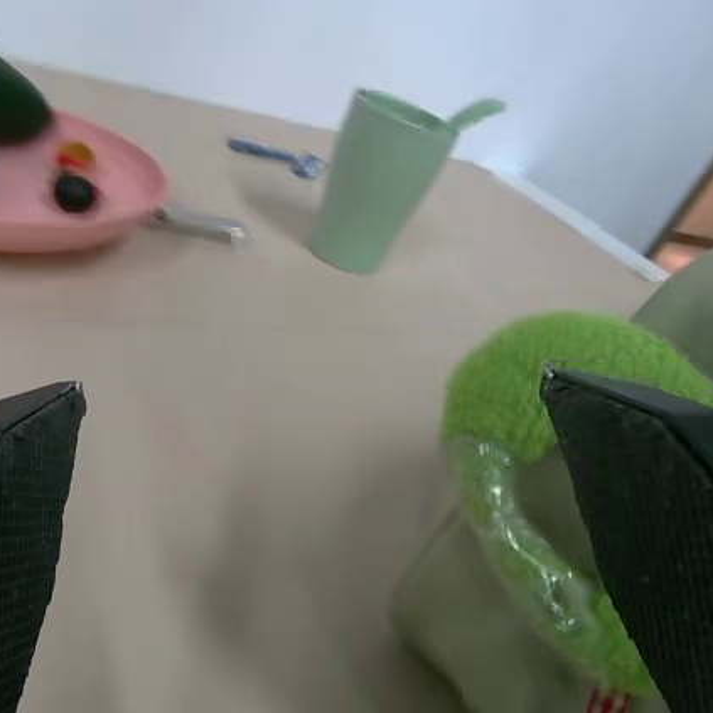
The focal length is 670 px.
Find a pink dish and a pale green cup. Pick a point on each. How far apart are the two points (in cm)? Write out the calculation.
Pink dish: pixel (19, 169), depth ≈ 38.8 cm
Pale green cup: pixel (390, 152), depth ≈ 39.9 cm
Gap across the image ≈ 21.9 cm
Depth gap = 39.9 − 38.8 = 1.1 cm
Straight-line distance = √(gap across the image² + depth gap²) = √(21.9² + 1.1²) = 21.9 cm
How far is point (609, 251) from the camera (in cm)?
77.3
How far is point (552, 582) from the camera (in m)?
0.129
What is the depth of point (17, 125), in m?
0.391
